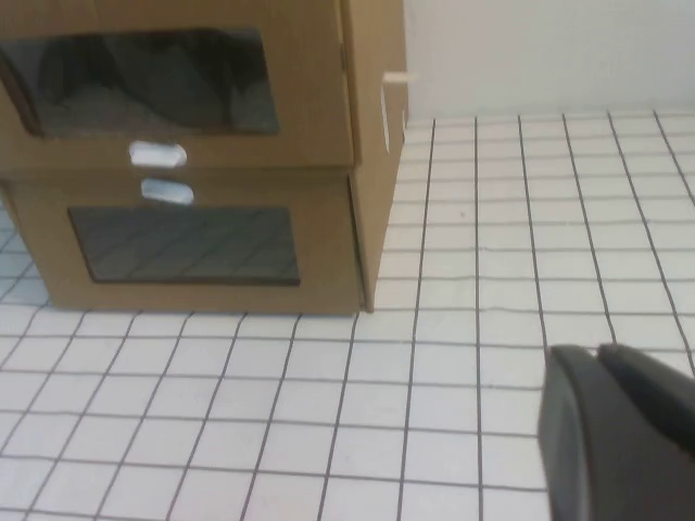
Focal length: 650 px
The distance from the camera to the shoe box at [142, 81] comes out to 0.409 metres.
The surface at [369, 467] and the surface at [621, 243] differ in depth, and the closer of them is the surface at [369, 467].
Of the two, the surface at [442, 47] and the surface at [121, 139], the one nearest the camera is the surface at [121, 139].
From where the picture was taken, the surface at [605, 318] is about 0.483 metres away.
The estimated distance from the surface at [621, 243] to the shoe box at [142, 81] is 0.391 metres.
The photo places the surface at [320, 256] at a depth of 0.480 metres.
